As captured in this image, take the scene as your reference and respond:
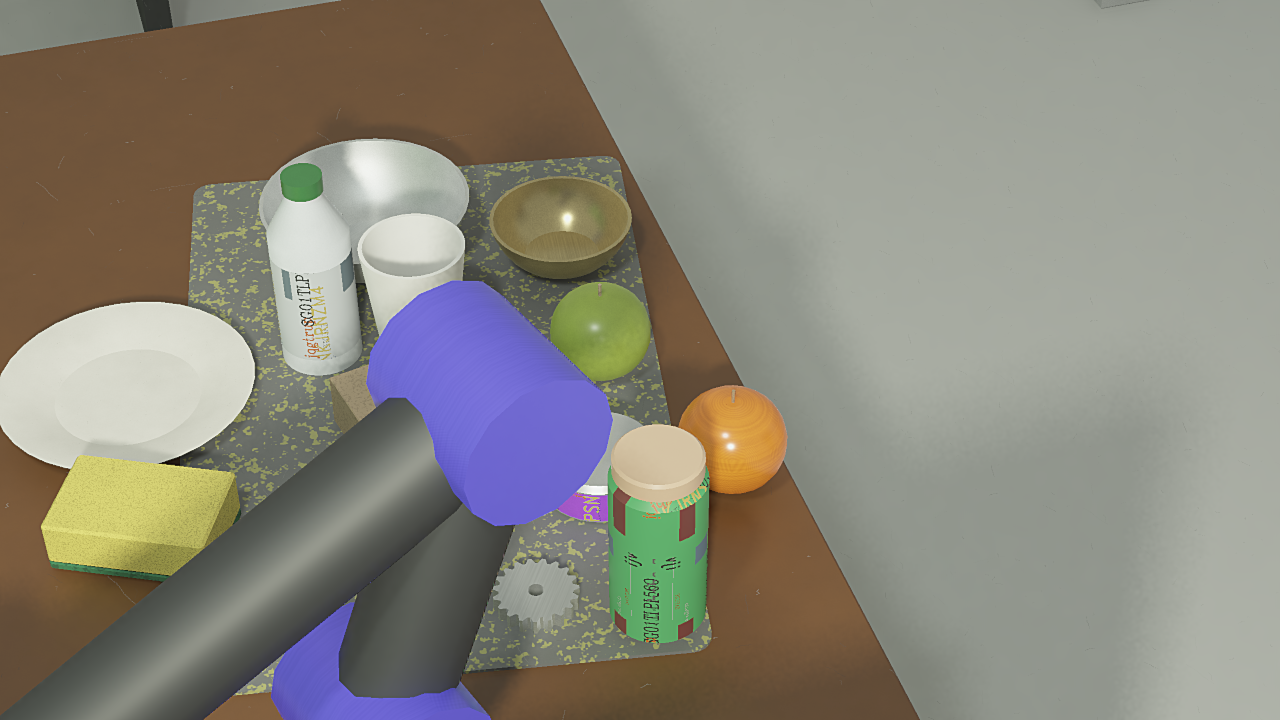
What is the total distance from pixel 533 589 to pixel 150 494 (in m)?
0.271

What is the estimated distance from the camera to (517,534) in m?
1.544

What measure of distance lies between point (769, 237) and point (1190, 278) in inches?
22.11

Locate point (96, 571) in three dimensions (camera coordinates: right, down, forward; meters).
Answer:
(-0.371, 0.144, 1.514)

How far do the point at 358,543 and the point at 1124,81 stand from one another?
7.957ft

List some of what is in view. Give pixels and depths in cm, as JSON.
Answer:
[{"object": "sponge", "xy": [137, 517], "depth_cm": 150.1}, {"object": "gear", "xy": [542, 606], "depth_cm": 147.8}]

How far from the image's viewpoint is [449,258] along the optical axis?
1660 mm

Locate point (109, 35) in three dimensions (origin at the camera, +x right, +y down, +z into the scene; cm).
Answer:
(-81.3, -49.7, 340.1)

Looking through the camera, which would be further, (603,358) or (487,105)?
(487,105)

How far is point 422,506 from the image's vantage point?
1092mm

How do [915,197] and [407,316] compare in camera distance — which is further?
[915,197]

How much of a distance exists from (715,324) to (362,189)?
1.107 metres

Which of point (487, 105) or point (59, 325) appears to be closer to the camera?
point (59, 325)

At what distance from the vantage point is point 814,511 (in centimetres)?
261.3

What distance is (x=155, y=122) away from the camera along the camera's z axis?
6.333ft

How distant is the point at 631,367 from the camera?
1.644 meters

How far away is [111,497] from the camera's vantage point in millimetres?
1516

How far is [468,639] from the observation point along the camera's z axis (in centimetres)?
116.3
